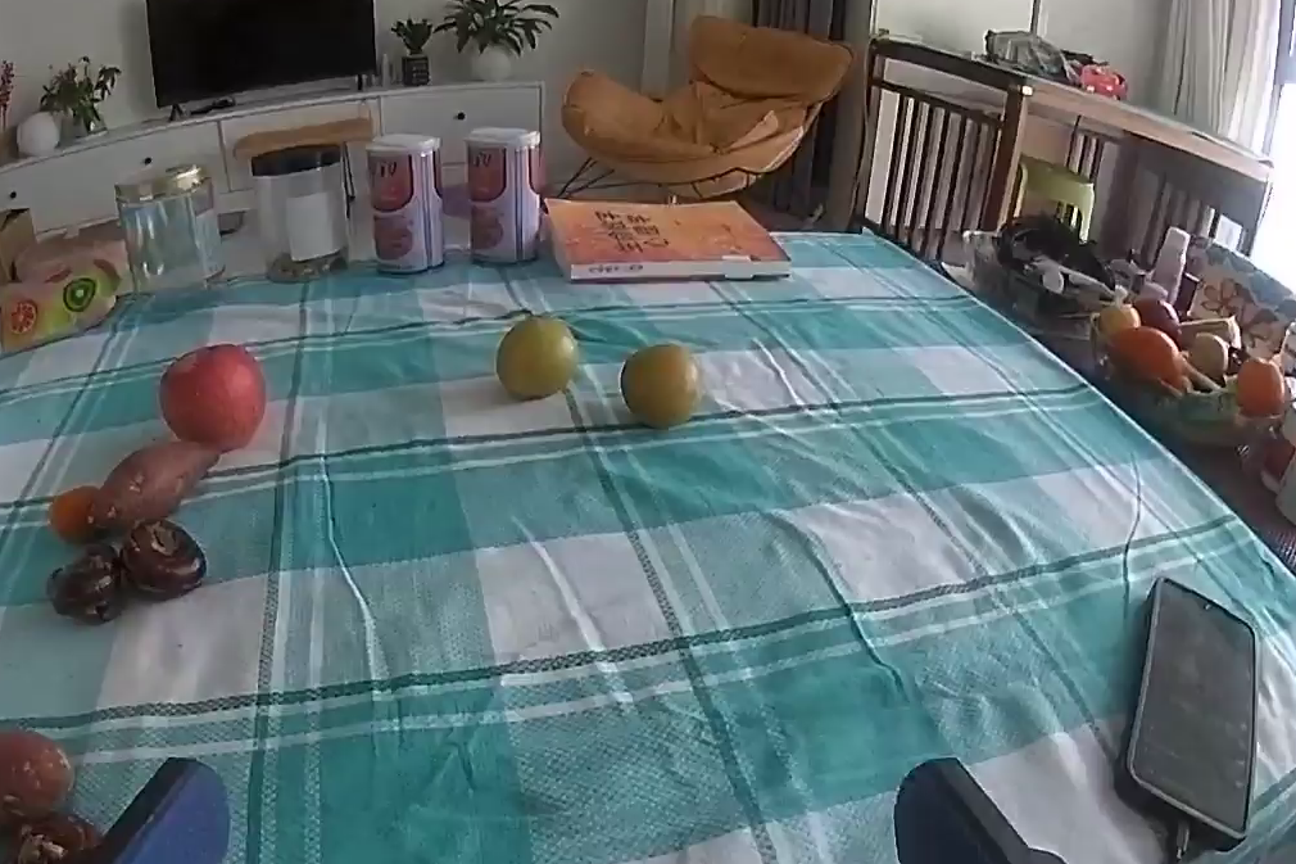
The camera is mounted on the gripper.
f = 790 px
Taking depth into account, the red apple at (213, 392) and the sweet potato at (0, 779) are 10.1 inches apart.
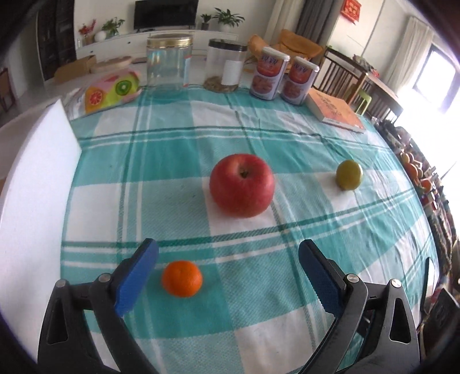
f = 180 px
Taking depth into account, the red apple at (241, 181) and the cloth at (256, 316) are 5.2 inches apart.
